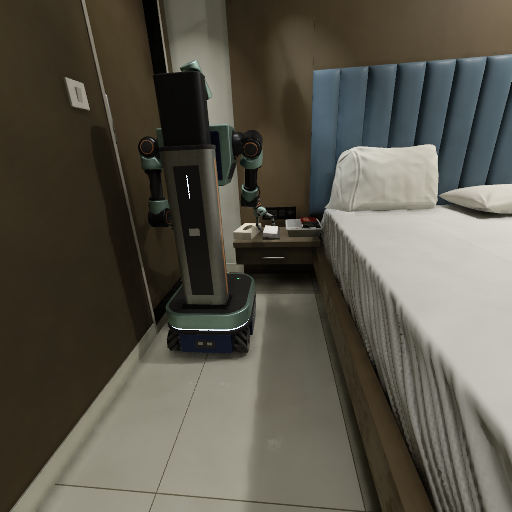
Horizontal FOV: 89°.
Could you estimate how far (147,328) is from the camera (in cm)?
138.2

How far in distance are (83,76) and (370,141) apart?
1587mm

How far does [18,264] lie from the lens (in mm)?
712

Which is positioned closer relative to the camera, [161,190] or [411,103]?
[161,190]

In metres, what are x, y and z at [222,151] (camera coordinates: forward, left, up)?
(1.112, 0.143, 0.446)

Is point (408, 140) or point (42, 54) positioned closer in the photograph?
point (42, 54)

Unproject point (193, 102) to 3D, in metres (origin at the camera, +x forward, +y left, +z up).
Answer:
(0.952, 0.228, 0.560)

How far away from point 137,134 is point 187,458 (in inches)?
60.34

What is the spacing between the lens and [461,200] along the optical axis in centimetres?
156.7

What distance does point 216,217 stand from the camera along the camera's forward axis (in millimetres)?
1101

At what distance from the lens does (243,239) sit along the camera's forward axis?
1.755 m

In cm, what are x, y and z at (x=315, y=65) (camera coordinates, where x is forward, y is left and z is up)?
(162.4, -37.1, 118.7)

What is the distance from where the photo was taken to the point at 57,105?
2.757 ft

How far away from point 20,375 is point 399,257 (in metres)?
1.235

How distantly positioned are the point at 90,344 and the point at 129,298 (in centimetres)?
28.3

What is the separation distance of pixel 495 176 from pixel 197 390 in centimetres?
222.8

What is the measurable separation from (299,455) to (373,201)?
4.606 feet

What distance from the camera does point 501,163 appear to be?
1.695 metres

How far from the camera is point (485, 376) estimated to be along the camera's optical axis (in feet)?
1.469

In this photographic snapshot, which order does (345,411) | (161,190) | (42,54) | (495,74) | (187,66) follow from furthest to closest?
(495,74), (161,190), (187,66), (345,411), (42,54)

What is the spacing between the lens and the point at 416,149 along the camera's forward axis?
5.312 feet

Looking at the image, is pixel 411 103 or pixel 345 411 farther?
pixel 411 103

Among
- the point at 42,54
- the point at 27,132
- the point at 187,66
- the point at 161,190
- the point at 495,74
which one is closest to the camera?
the point at 27,132
